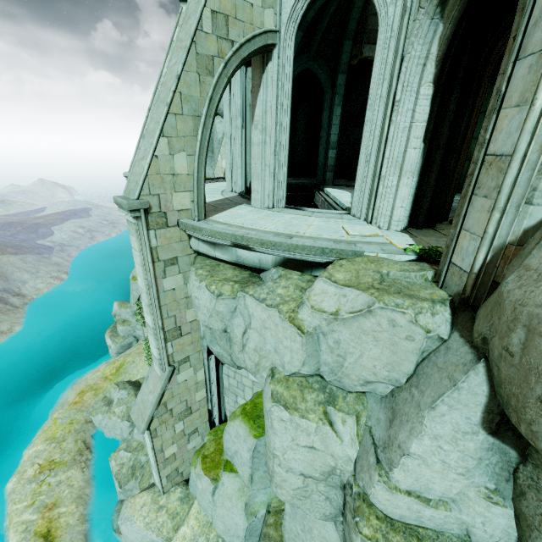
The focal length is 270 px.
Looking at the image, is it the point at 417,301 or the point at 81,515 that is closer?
the point at 417,301

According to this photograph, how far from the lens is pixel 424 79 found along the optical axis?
18.0 feet

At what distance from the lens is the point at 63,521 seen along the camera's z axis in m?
12.9

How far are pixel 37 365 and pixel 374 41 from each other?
119 feet

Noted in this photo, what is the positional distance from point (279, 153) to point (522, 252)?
22.4ft

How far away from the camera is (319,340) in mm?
4562

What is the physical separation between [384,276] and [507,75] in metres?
2.84

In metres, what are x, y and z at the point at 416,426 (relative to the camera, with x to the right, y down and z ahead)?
(1.79, 1.92, 3.34)

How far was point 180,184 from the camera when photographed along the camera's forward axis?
652 centimetres

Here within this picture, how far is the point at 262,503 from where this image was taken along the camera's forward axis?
751 centimetres

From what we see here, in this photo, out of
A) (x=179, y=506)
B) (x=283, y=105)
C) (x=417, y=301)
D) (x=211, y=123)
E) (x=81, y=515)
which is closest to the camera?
(x=417, y=301)

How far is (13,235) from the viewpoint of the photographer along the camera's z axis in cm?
4334

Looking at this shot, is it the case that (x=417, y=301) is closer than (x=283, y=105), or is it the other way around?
(x=417, y=301)

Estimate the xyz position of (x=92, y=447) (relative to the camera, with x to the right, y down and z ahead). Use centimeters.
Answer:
(-1083, 1073, 1647)

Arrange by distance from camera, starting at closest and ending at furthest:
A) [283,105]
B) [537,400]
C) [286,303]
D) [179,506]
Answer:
[537,400] < [286,303] < [283,105] < [179,506]

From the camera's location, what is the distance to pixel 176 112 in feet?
19.5

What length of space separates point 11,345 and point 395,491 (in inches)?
1329

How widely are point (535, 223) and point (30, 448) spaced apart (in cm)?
2443

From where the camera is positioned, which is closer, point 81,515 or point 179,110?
point 179,110

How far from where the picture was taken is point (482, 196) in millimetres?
3404

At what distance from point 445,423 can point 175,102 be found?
7.35 meters

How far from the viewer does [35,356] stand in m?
25.9

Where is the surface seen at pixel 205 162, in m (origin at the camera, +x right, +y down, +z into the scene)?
(-1.65, -2.73, 6.81)
